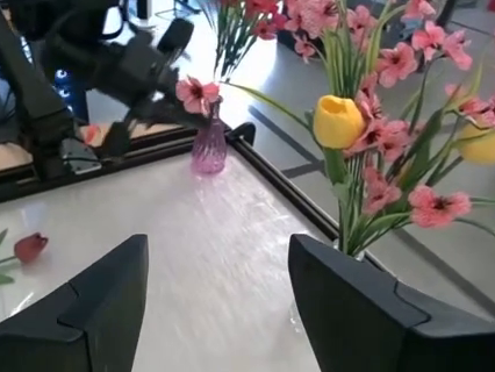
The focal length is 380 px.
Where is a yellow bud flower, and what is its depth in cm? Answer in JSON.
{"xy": [337, 119], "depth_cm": 25.6}
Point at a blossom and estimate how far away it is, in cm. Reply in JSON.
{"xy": [435, 209], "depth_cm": 27.2}
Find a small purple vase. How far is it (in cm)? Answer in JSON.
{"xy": [210, 145], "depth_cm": 73.0}
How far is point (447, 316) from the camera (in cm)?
6.2
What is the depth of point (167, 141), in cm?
80.8
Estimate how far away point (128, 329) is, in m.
0.08
